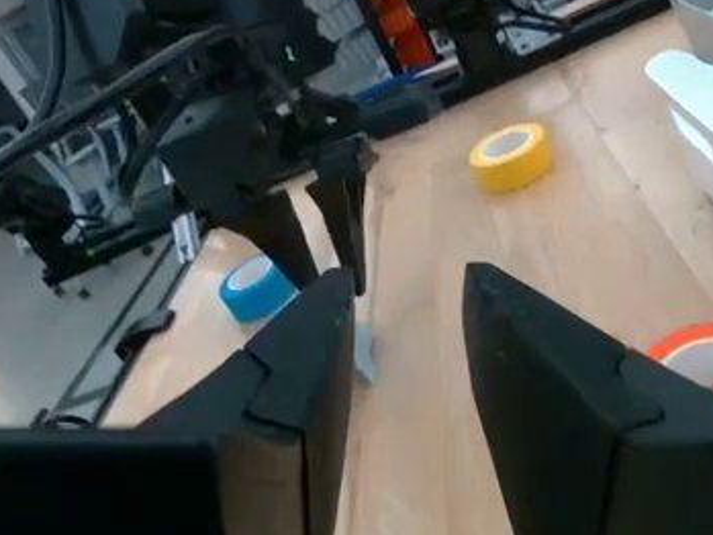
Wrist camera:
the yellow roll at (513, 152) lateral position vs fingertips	0.118 meters right
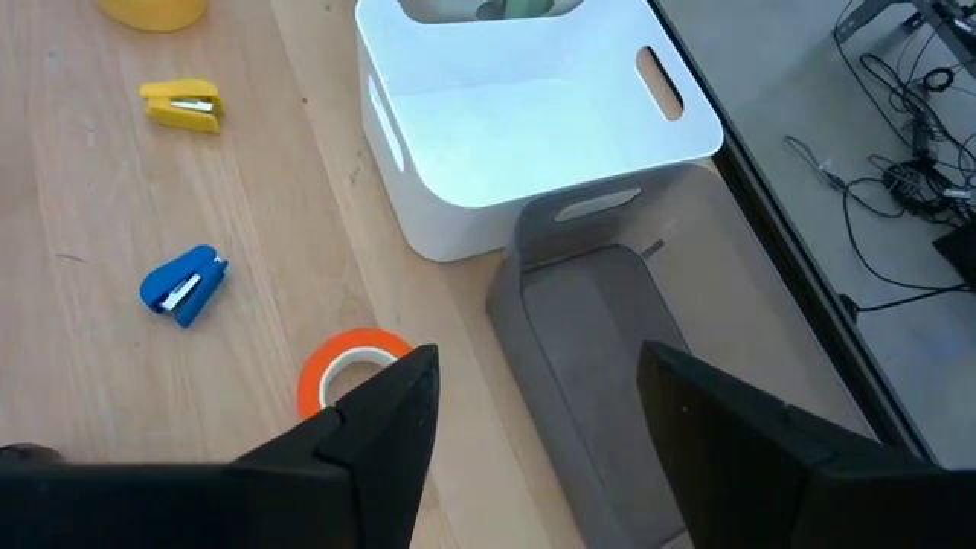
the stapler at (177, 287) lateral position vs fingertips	0.162 meters left
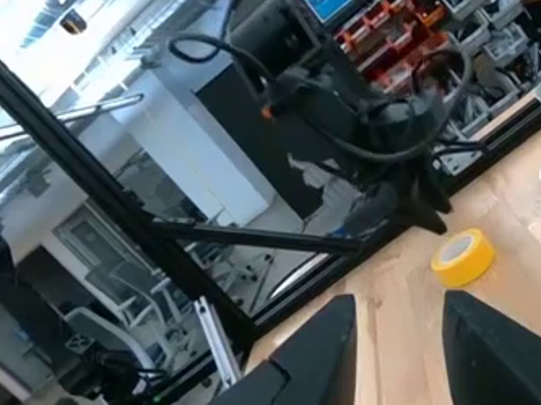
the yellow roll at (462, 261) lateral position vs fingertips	0.099 meters right
